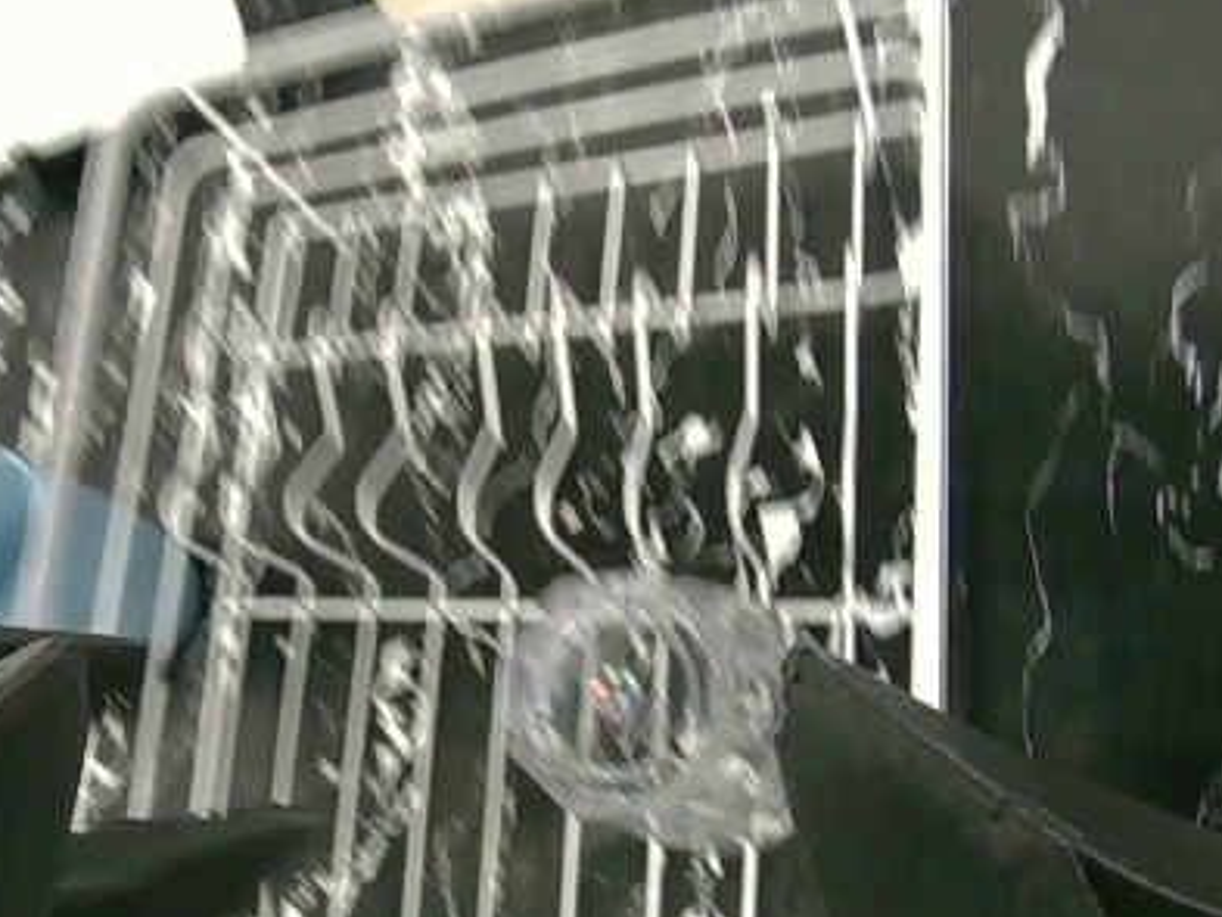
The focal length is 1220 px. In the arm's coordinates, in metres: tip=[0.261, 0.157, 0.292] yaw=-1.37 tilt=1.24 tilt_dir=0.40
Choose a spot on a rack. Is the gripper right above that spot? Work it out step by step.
Rack: at (925, 231)
Going straight down, the gripper lands at: (891, 826)
Offset right in the picture ≈ 0.038 m
Offset up in the picture ≈ 0.200 m
Picture right, in the arm's axes = (cos(yaw), sin(yaw)) = (cos(-1.37), sin(-1.37)) = (0.199, -0.980)
Picture up, in the arm's axes = (-sin(yaw), cos(yaw)) = (0.980, 0.199)
Move = offset right * picture right + offset up * picture up = 0.038 * (0.199, -0.980) + 0.200 * (0.980, 0.199) = (0.204, 0.003) m
New position = tip + move = (0.261, 0.157) + (0.204, 0.003) = (0.465, 0.160) m
Length of the move = sqrt(0.204^2 + 0.003^2) = 0.204 m
Lined up (within 0.02 m)? 0.204 >= 0.02, so no
